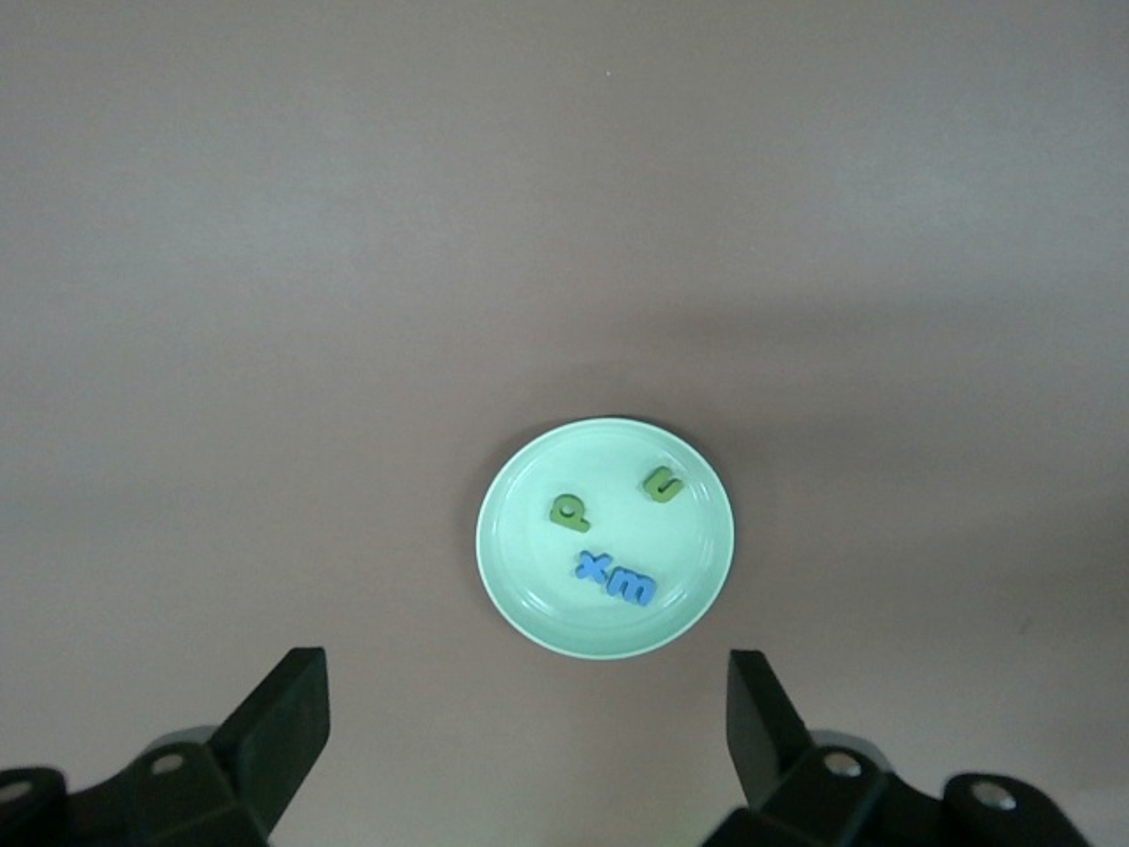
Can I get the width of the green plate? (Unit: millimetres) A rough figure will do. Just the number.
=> 199
